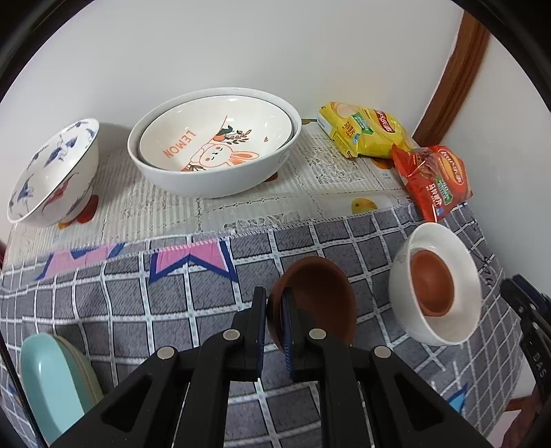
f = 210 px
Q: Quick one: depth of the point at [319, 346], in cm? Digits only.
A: 7.1
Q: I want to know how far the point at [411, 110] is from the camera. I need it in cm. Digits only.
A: 36.9
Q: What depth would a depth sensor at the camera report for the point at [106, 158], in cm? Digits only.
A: 24.7
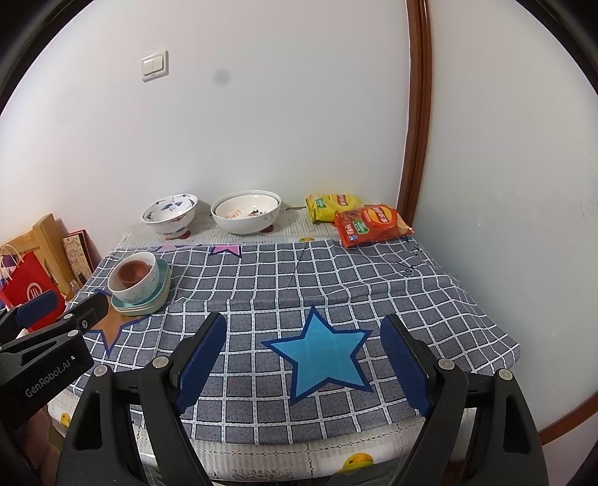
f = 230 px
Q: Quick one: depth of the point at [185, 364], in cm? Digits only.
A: 7.3
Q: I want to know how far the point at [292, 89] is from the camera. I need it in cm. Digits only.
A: 53.4
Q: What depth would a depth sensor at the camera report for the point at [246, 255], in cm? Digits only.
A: 52.0
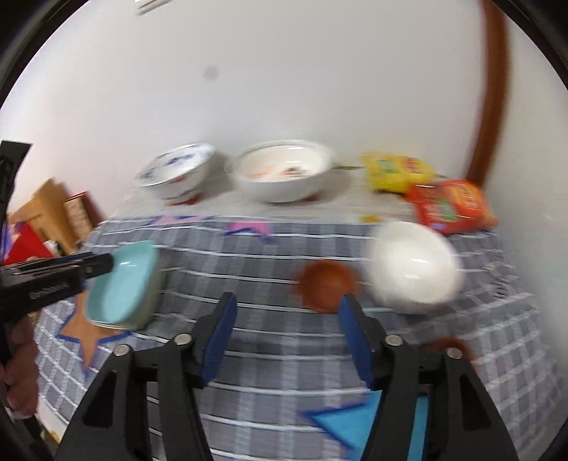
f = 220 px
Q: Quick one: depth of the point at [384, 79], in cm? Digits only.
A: 34.5
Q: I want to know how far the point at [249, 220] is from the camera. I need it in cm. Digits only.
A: 34.9
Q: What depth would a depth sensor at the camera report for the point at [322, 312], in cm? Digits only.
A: 22.1
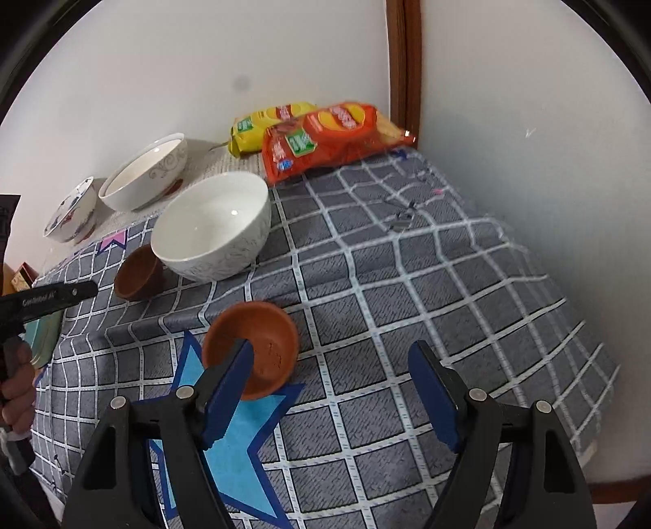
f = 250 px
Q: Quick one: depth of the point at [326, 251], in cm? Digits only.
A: 21.2
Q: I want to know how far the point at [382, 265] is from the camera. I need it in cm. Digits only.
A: 21.0
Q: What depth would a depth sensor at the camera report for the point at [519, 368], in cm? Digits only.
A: 14.2
